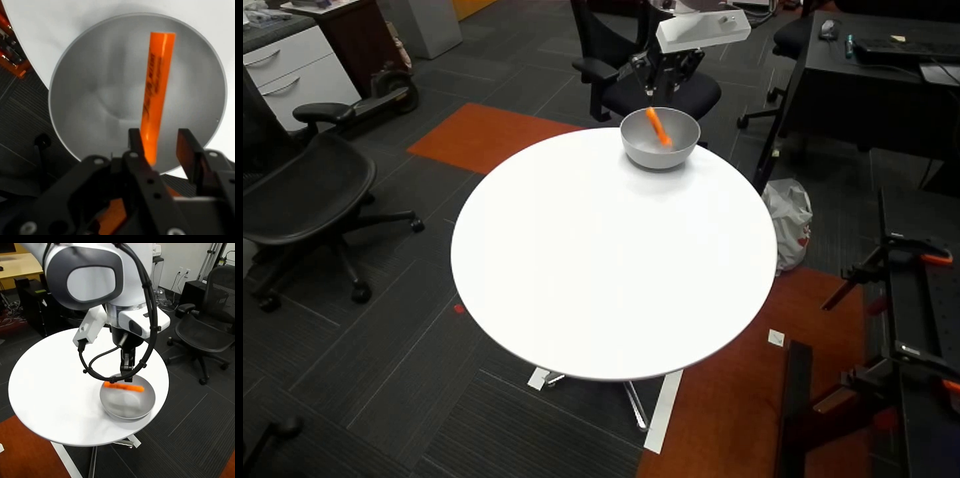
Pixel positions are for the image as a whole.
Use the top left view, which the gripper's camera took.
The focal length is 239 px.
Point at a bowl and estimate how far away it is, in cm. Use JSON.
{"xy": [103, 81], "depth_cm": 28.4}
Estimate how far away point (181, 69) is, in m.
0.272
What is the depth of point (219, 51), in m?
0.272
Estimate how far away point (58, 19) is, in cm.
25.5
